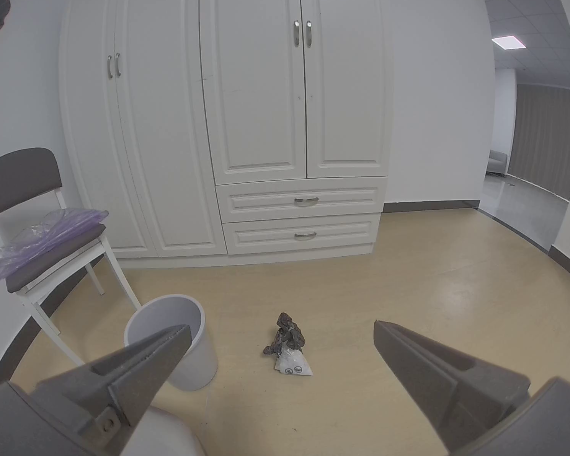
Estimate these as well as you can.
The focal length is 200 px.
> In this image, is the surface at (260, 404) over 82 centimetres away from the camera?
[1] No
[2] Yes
1
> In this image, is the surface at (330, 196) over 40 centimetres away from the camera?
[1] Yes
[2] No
1
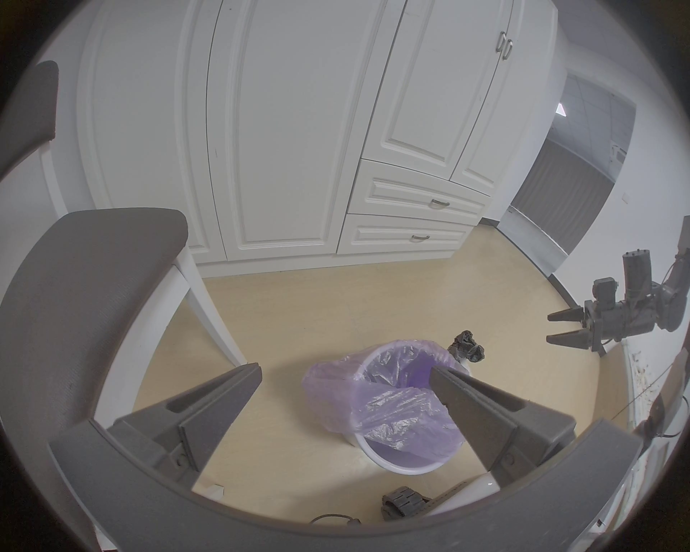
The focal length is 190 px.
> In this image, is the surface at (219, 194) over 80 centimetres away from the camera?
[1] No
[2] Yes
1
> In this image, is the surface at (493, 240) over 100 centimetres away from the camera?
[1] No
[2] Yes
2
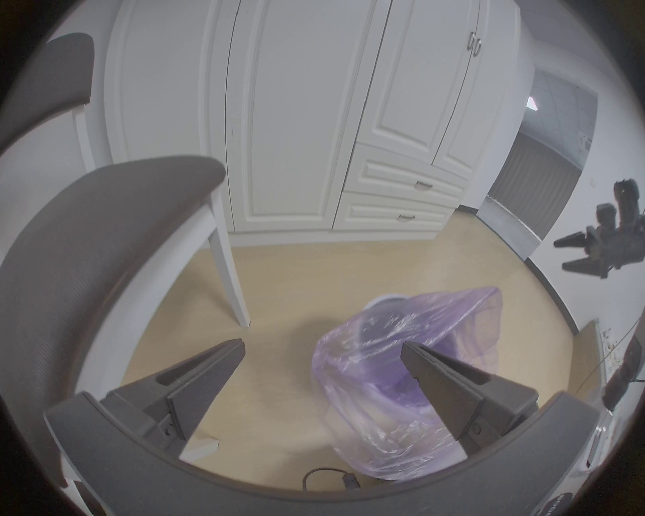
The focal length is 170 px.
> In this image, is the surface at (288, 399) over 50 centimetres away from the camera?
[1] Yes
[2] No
2
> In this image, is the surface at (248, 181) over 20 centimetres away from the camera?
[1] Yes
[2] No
1
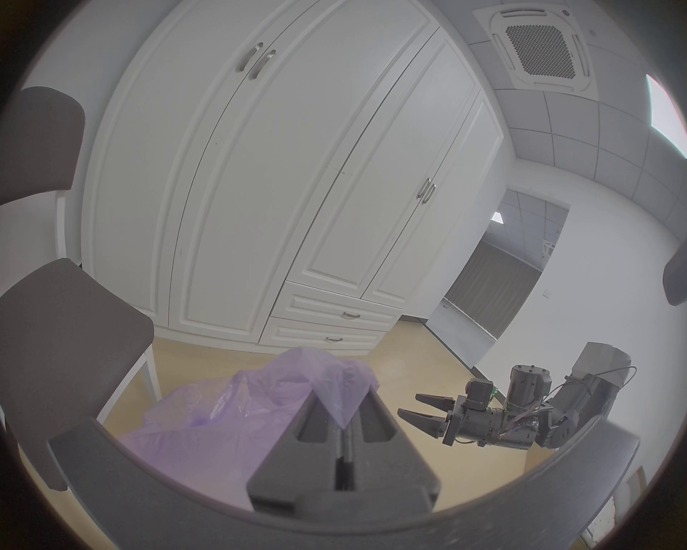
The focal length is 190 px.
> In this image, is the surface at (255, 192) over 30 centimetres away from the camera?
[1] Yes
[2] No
1
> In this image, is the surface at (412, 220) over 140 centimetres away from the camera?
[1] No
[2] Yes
1
